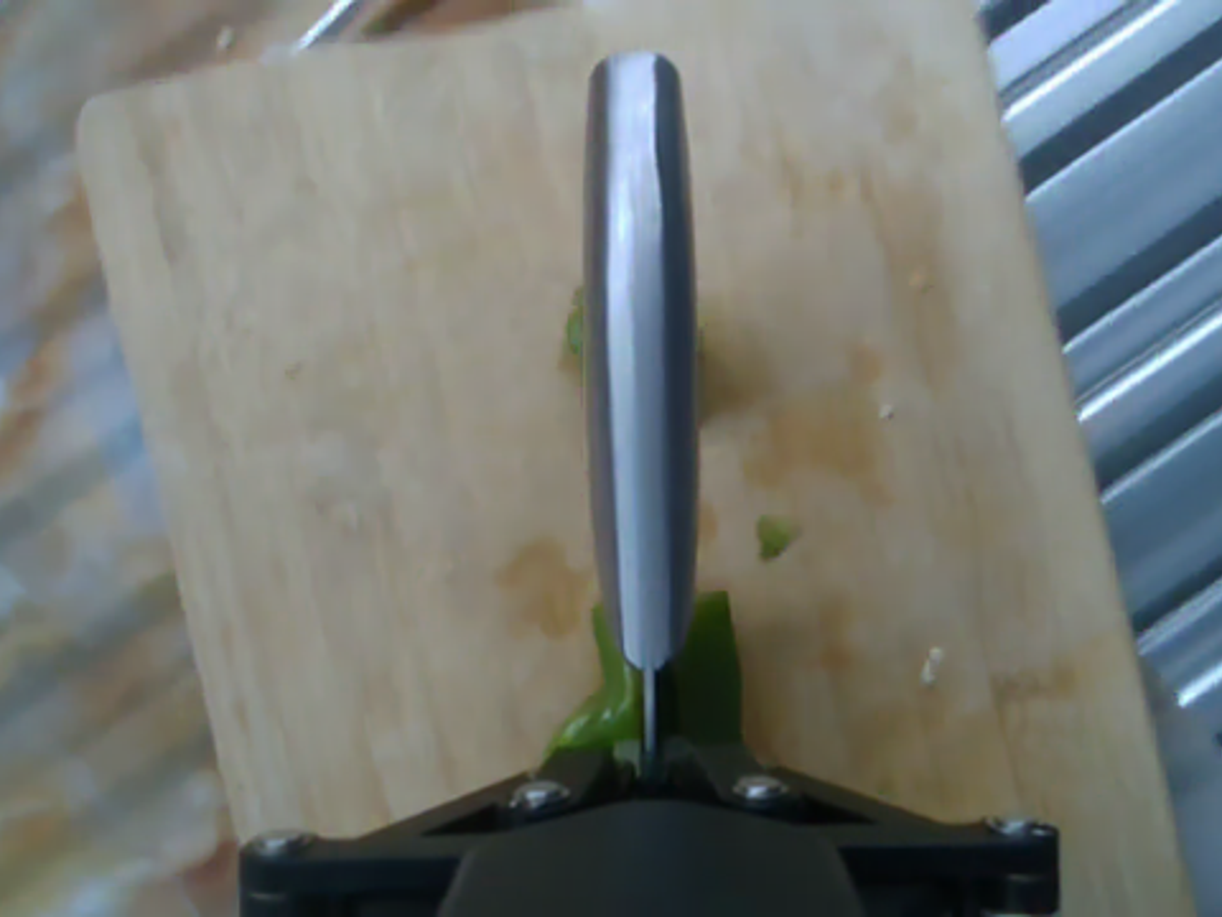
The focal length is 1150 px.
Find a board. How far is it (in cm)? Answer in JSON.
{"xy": [334, 192], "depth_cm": 29.8}
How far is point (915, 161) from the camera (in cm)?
29.7
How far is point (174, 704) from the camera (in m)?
0.313
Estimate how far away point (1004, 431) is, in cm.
29.6
